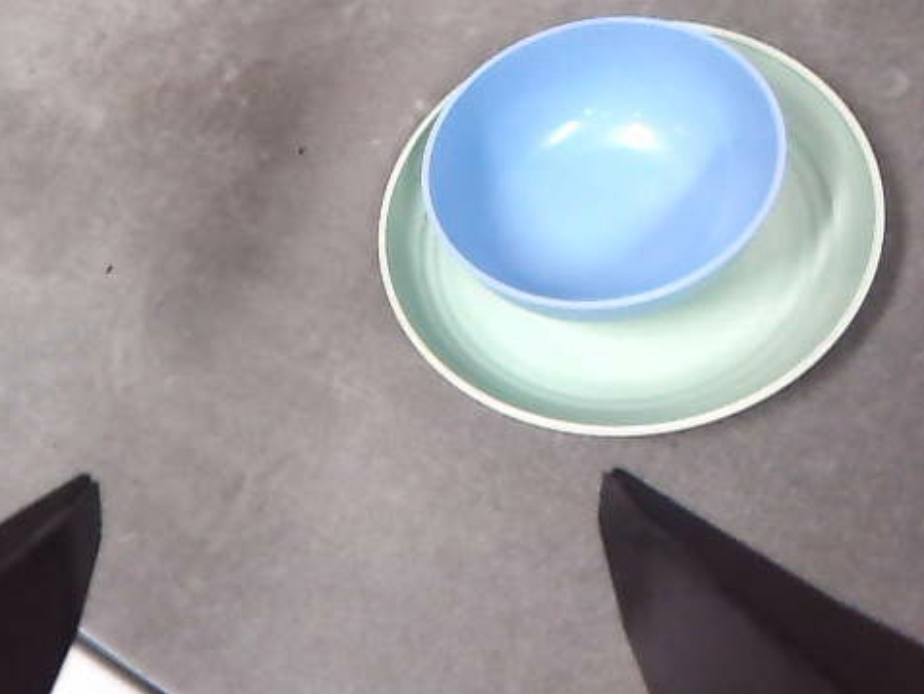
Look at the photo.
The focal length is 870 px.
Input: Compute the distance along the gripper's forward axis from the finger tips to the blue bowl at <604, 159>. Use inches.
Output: 11.6 inches
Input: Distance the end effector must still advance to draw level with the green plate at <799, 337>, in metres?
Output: 0.194 metres
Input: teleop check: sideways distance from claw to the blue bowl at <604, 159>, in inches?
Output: right 4.6 inches
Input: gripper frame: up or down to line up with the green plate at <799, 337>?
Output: down
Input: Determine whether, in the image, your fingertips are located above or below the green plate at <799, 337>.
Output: below
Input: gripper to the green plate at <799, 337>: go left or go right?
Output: right
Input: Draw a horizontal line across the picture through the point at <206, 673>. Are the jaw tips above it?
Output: yes
